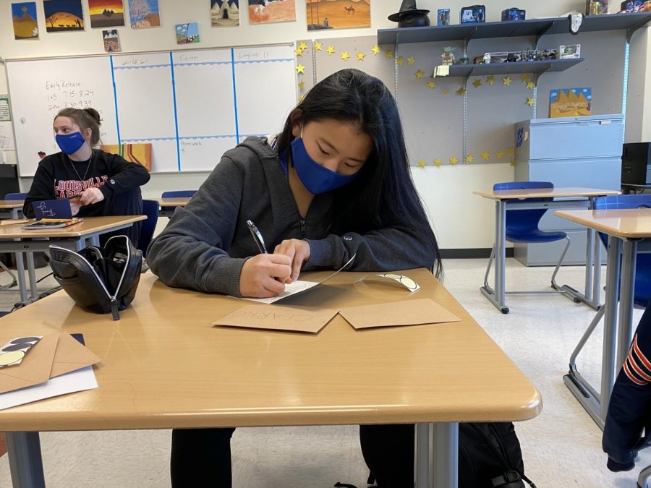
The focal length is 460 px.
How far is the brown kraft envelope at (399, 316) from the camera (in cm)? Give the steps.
Endpoints: (343, 318), (446, 310)
Physical size ≈ 15.6 cm
Size in pixels = √((446 - 343)² + (318 - 310)²) = 103 px
Depth = focal length × physical size / size in pixels = 460 × 15.6 / 103 = 69.7 cm
